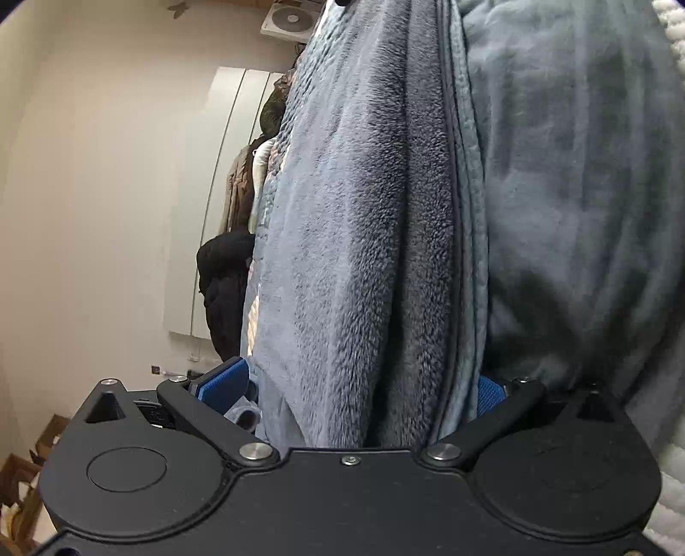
The camera depth at the surface at (108, 184) is 1.511 m.
In terms of distance to the camera, between the surface at (443, 400) and the surface at (574, 344) the larger belongs to the surface at (443, 400).
Looking at the surface at (567, 195) and the surface at (178, 94), the camera sits closer to the surface at (567, 195).
Ranking the surface at (558, 428) and the surface at (521, 288) by depth, the farther comes out as the surface at (521, 288).
